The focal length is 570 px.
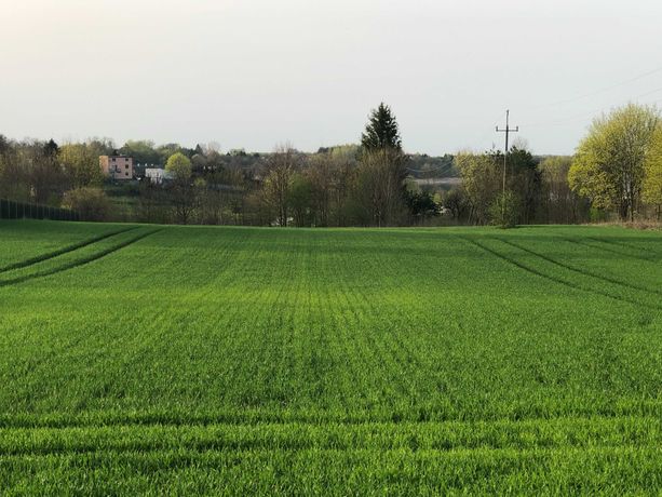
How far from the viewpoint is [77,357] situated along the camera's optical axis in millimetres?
10898

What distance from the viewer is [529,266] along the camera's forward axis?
109ft

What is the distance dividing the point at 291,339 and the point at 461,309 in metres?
6.75

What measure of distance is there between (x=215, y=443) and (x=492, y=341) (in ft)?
26.1

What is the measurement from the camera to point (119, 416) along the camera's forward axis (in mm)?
7457

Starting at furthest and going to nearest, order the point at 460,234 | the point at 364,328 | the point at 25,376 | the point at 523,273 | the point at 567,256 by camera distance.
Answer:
the point at 460,234 → the point at 567,256 → the point at 523,273 → the point at 364,328 → the point at 25,376

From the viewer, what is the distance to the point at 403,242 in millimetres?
45688

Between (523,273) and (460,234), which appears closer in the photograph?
(523,273)

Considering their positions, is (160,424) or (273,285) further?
(273,285)

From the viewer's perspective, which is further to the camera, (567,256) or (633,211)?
(633,211)

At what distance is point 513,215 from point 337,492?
60.1m

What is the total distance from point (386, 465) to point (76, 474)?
2.95m

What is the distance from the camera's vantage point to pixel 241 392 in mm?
8711

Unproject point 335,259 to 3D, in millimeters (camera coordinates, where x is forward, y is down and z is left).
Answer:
(35594, 710, -271)

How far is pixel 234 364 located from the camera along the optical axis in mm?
10484

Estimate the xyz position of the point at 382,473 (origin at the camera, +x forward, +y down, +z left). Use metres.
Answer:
(5.38, 2.13, -0.49)

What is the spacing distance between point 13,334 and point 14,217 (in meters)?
50.5

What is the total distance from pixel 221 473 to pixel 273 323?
31.8 feet

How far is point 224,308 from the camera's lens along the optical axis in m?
17.7

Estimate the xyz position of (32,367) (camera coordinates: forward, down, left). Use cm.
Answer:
(1005, 211, 527)

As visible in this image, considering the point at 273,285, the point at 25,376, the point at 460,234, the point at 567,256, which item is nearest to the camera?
the point at 25,376

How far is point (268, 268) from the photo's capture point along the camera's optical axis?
31.6 m

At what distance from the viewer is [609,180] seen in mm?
71562
